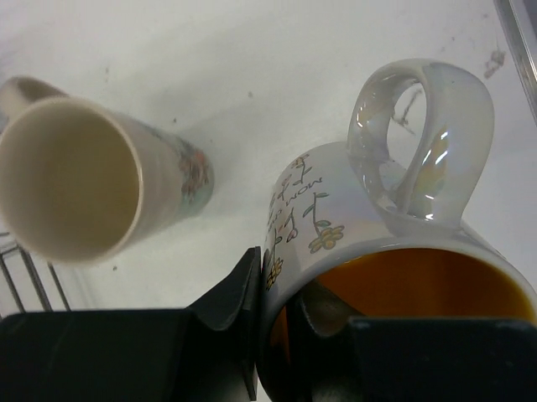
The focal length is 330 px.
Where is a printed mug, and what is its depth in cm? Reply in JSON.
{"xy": [94, 179], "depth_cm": 24.4}
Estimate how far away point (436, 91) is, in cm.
8.3
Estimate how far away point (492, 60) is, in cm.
26.7
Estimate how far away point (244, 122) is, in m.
0.298
